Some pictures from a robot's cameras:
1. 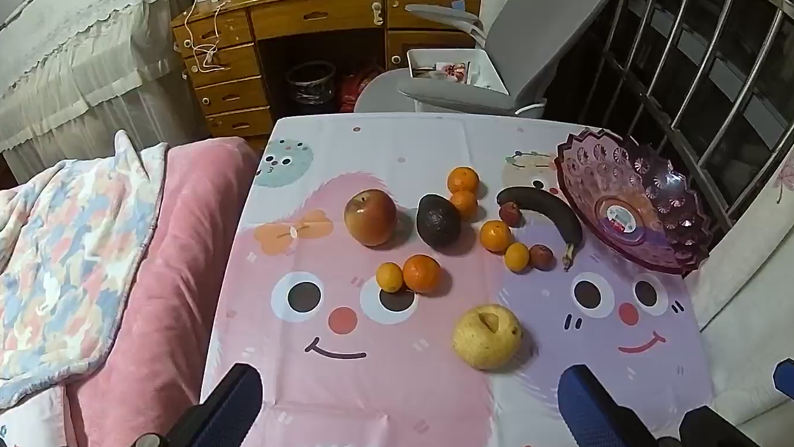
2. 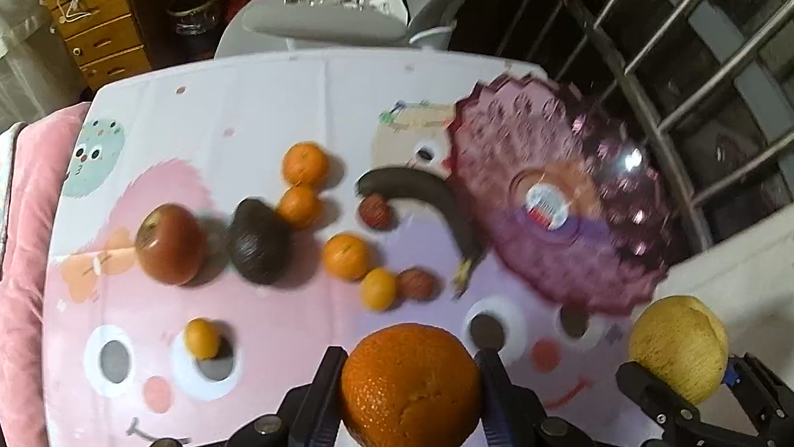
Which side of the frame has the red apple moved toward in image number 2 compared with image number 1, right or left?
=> left
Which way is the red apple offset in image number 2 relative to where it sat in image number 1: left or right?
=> left
